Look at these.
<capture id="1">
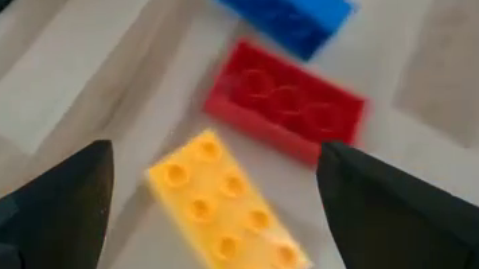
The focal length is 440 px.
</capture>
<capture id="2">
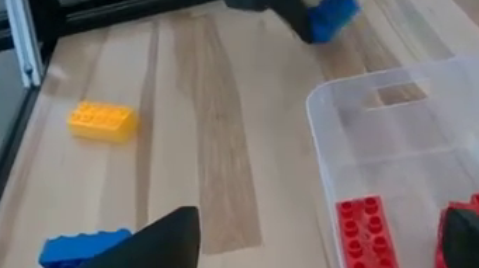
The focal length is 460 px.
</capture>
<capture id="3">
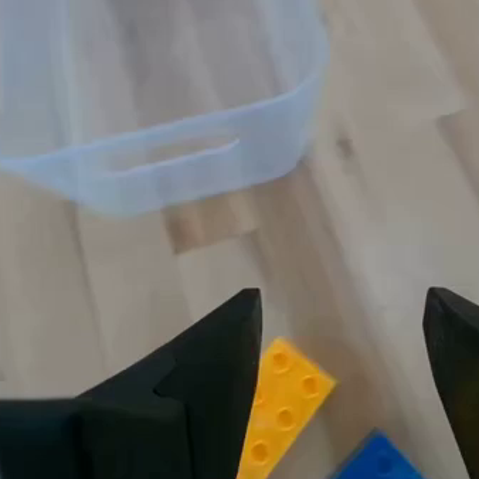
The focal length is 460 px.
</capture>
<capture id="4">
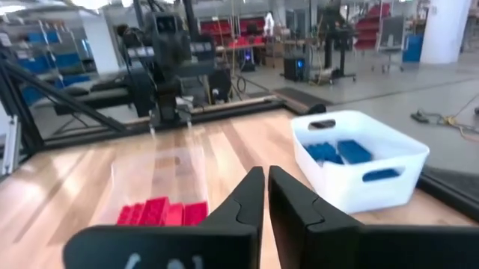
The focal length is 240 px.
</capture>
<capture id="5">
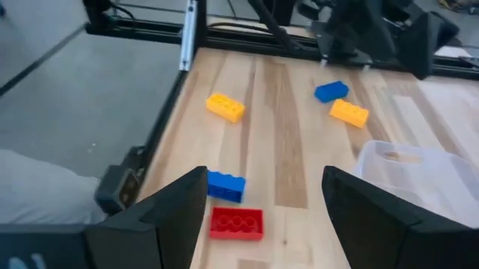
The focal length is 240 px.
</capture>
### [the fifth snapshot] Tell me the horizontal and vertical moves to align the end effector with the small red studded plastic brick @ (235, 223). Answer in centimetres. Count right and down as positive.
-1.8, 14.6

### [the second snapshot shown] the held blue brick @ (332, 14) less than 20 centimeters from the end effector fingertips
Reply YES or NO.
NO

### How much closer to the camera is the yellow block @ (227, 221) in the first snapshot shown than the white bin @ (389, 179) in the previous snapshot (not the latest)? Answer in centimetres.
14.9

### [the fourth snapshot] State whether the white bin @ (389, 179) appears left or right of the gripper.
right

